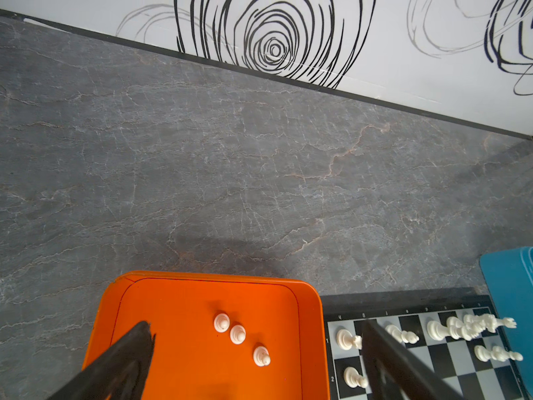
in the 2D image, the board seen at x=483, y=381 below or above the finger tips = Below.
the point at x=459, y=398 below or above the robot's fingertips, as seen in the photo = Below.
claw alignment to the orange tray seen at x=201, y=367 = 0.052 m to the left / 0.134 m down.
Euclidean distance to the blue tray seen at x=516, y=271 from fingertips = 0.426 m.
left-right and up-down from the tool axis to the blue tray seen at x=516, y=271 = 0.366 m to the right / 0.131 m down.
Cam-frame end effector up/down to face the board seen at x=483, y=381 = Down.
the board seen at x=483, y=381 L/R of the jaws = Right.
